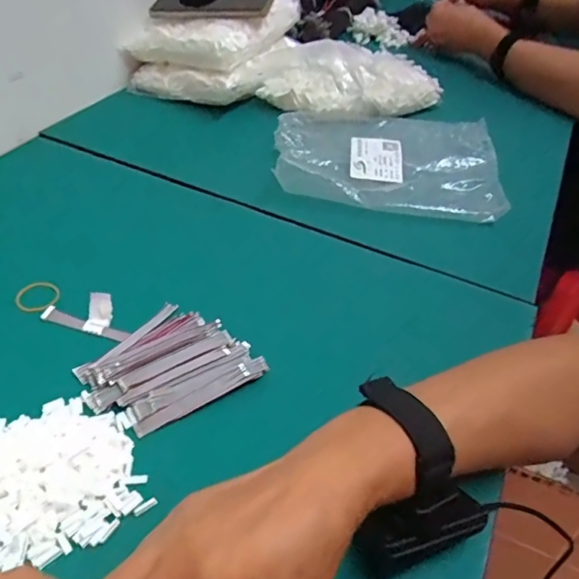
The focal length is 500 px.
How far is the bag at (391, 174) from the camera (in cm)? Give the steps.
Endpoints: (274, 165), (499, 172)
Actual size: about 26.2 cm
Size in pixels = sqrt((499 - 274)^2 + (172 - 165)^2) = 225 px
Distance from the camera = focal length * actual size / size in pixels = 500 * 26.2 / 225 = 58.2 cm
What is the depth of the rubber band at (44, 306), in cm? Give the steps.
Endpoints: (15, 297), (60, 297)
Actual size: about 3.9 cm
Size in pixels = 60 - 15 = 45 px
Distance from the camera = focal length * actual size / size in pixels = 500 * 3.9 / 45 = 43.3 cm
